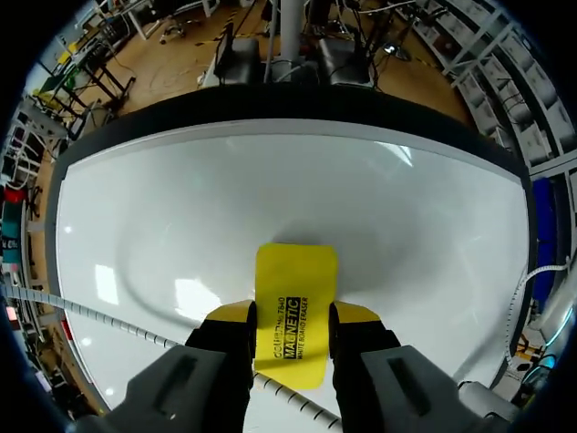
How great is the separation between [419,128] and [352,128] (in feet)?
0.28

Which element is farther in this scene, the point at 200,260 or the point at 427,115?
the point at 427,115

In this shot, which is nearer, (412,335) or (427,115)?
(412,335)

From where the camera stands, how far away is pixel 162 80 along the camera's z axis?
1.04m

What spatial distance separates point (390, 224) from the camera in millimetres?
140

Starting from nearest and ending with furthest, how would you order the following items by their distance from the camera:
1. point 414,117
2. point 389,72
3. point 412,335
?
point 412,335, point 414,117, point 389,72

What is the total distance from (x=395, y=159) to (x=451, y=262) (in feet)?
0.39

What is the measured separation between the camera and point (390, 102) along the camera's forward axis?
0.526 ft

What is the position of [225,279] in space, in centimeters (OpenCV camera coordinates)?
(-4.7, 4.7, 13.3)

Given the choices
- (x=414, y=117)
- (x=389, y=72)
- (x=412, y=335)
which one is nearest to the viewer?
(x=412, y=335)

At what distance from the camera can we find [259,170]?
143mm

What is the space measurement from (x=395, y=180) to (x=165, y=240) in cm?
20.0

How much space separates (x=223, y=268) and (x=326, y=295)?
0.08m

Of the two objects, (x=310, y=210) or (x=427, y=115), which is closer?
(x=310, y=210)

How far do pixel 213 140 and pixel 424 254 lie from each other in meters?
0.21

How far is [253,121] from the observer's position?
0.492ft

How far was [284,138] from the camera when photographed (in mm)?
147

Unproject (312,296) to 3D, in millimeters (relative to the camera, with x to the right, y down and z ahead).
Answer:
(12, 42, 95)

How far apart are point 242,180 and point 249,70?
2.783 feet

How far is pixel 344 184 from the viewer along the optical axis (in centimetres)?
14.3

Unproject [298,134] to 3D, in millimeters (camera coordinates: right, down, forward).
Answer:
(8, -67, 148)

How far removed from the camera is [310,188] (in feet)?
0.47

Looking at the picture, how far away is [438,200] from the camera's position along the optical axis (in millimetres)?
144
